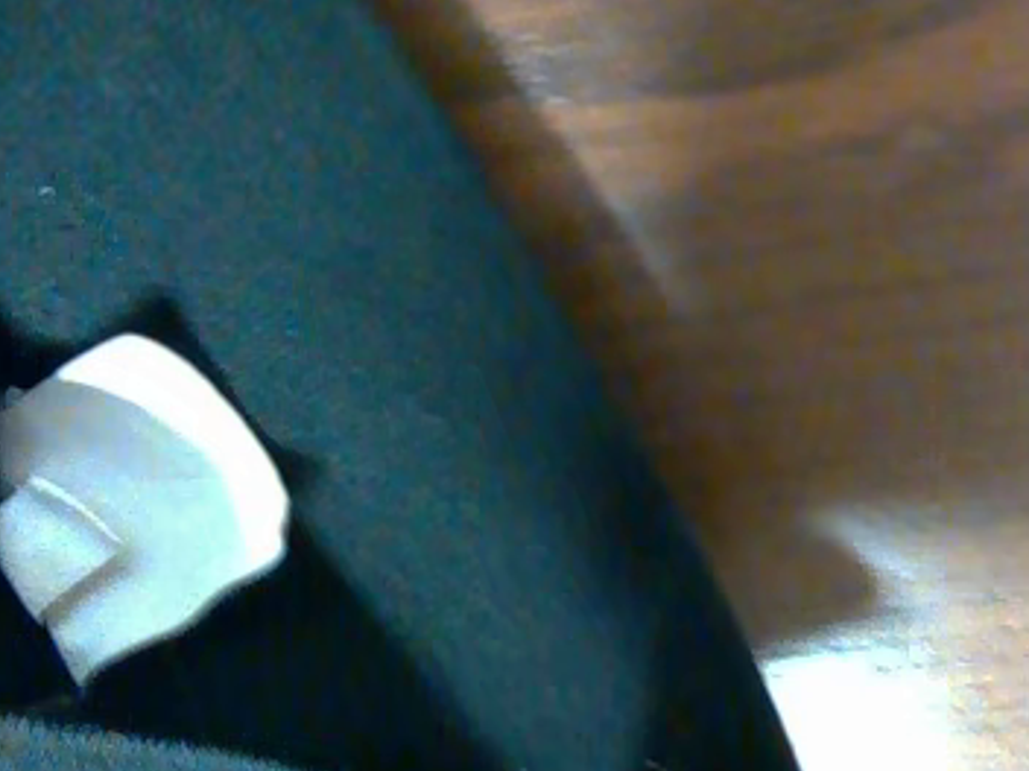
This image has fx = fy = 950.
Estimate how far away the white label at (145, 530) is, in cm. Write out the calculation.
Physical span ≈ 2.9 cm
Edge pixels: (58, 372), (195, 621)
Span in pixels = √((195 - 58)² + (621 - 372)²) = 284 px
Distance from the camera = focal length × physical span / span in pixels = 950 × 2.9 / 284 = 9.7 cm
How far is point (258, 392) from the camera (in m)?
0.099
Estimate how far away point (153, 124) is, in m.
0.093
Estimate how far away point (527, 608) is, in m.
0.103
